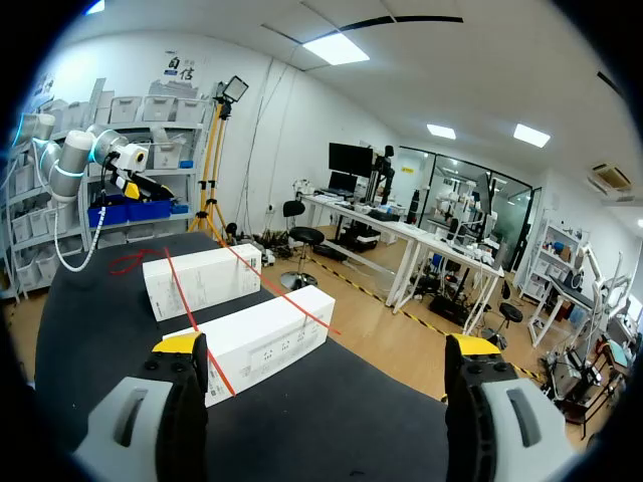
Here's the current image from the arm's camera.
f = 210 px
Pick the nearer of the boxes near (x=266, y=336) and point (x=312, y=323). boxes near (x=266, y=336)
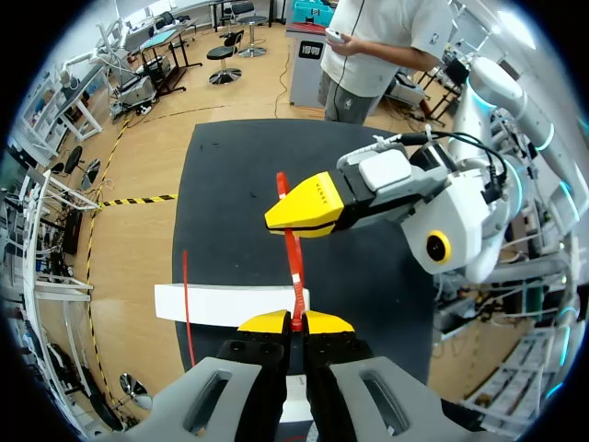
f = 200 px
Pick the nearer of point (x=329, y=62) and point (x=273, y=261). point (x=273, y=261)
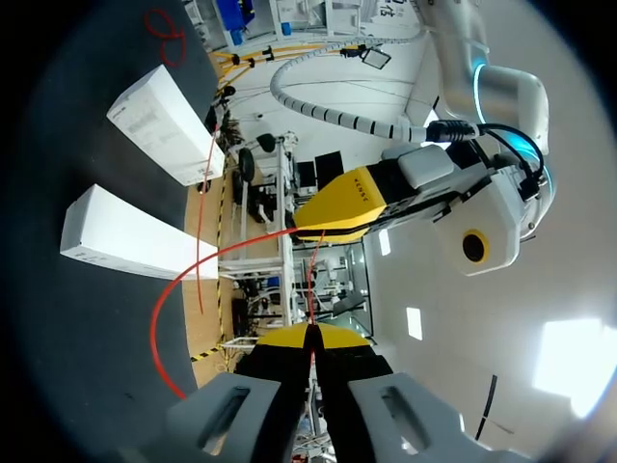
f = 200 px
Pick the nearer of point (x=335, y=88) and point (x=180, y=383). point (x=180, y=383)
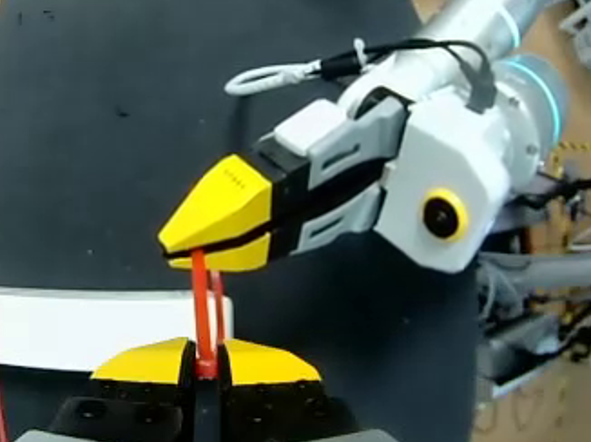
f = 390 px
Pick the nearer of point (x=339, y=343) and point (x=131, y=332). point (x=131, y=332)
